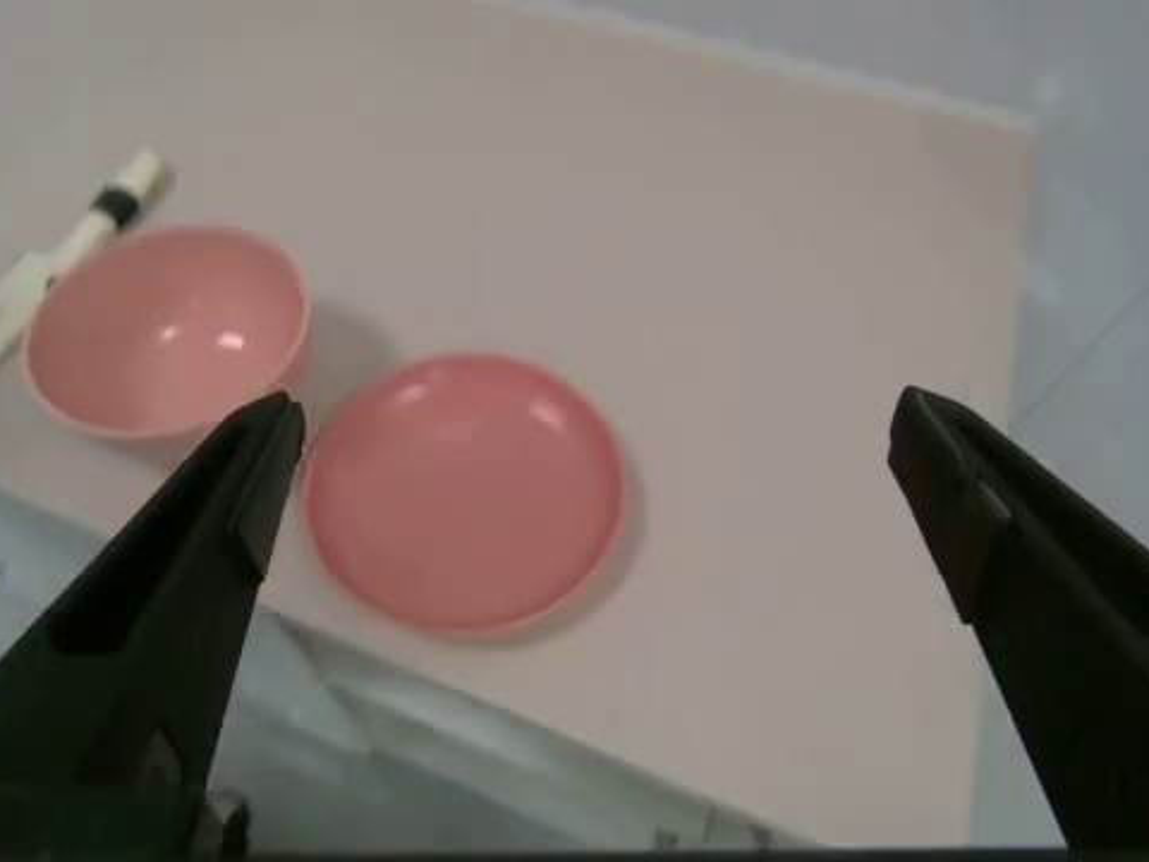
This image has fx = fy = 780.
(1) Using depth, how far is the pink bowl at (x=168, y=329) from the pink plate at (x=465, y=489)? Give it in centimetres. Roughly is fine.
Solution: Approximately 21 cm.
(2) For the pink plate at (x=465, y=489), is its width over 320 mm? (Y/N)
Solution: N.
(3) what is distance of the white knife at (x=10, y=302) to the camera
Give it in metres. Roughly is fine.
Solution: Approximately 0.50 m.
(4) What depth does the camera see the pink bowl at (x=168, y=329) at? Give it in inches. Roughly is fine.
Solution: Approximately 19 in.
